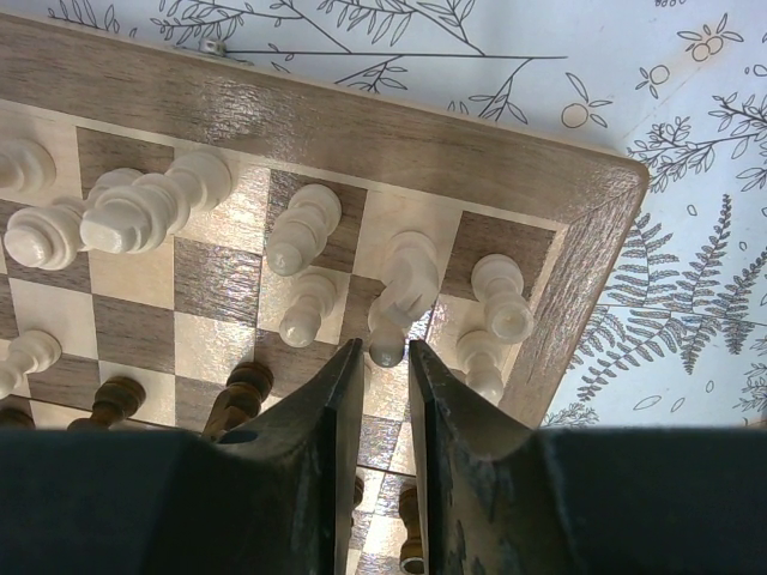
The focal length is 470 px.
**Question:** With a forward move of 2 centimetres, do the fingertips end up beyond where they'd be level with the pale pawn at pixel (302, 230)?
[1] Yes
[2] No
**Answer:** [1] Yes

**Question:** In this wrist-camera shot, is the pale pawn to the right or the left of the pale chessmen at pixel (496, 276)?
[1] left
[2] right
**Answer:** [1] left

